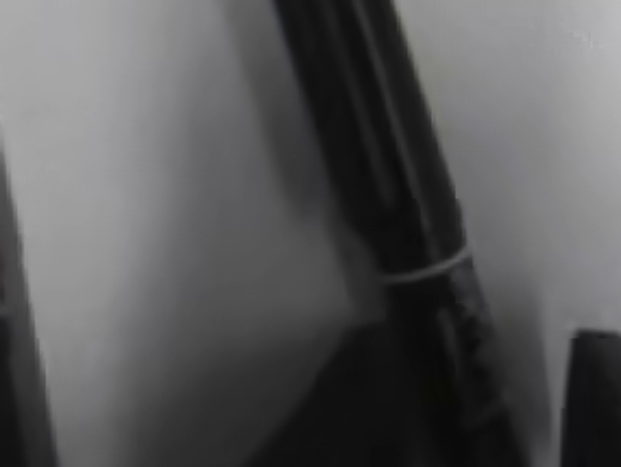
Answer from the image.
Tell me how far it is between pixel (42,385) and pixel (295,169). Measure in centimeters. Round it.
3 centimeters
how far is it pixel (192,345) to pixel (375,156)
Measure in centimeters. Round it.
3 centimeters
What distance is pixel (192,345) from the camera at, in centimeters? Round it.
12 centimeters
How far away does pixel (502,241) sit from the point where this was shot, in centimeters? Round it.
12 centimeters
